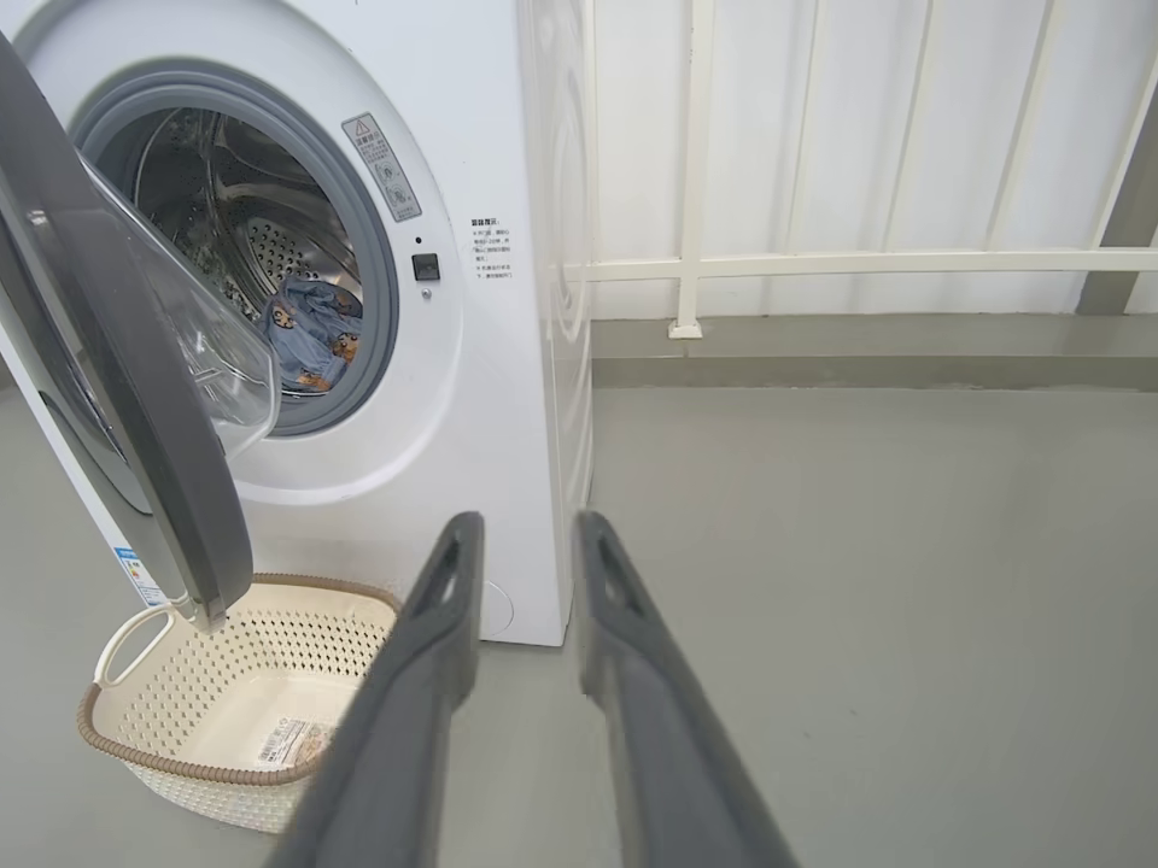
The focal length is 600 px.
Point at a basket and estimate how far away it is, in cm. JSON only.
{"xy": [216, 715], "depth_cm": 64.1}
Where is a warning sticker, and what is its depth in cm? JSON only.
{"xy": [361, 128], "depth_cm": 42.6}
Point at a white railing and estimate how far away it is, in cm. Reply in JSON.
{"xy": [1101, 257], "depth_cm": 102.7}
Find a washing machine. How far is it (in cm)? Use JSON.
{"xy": [302, 146], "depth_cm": 44.3}
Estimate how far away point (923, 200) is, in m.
1.062
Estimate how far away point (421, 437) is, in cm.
54.4
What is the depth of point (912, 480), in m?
0.850
